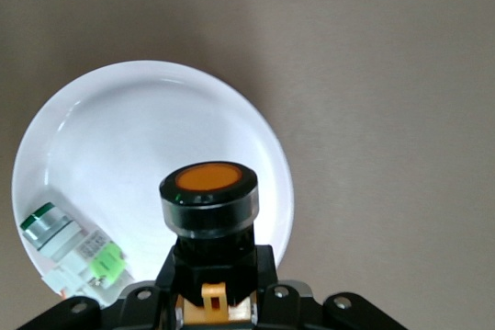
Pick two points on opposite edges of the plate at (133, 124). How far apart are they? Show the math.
True size ~ 17.8 cm
Edge pixels: (12, 186), (283, 152)
Apparent size = sqrt((283 - 12)**2 + (186 - 152)**2) = 273 px
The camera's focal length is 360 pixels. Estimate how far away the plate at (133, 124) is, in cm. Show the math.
Distance = focal length * true size / apparent size = 360 * 17.8 / 273 = 23.5 cm
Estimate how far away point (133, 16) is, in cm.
23.3
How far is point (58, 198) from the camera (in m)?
0.245
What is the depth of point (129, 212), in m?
0.248
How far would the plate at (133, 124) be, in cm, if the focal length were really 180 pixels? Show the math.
Distance = focal length * true size / apparent size = 180 * 17.8 / 273 = 11.7 cm
